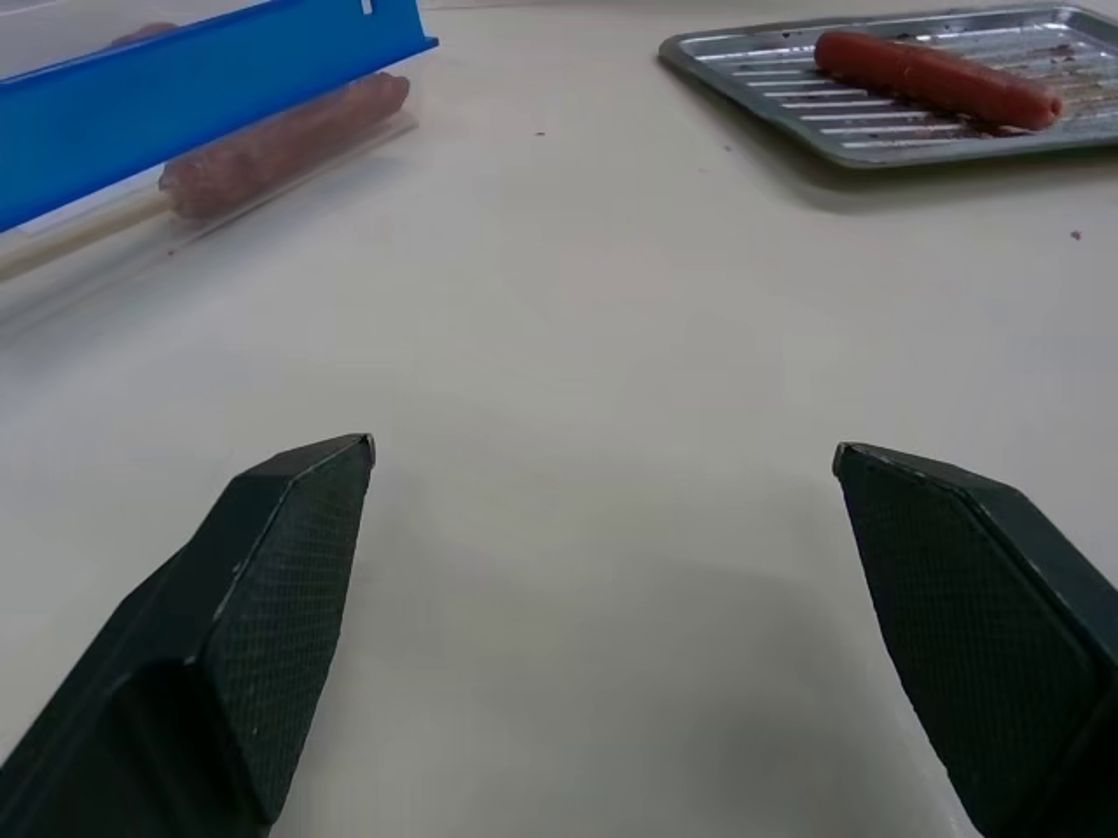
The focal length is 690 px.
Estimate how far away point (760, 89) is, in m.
0.272
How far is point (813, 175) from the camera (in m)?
0.215
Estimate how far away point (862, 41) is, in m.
0.278
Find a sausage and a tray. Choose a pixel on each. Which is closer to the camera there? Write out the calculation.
Sausage: pixel (940, 79), depth ≈ 25.7 cm
Tray: pixel (1061, 48), depth ≈ 31.7 cm
Comparison: 25.7 < 31.7
Answer: sausage
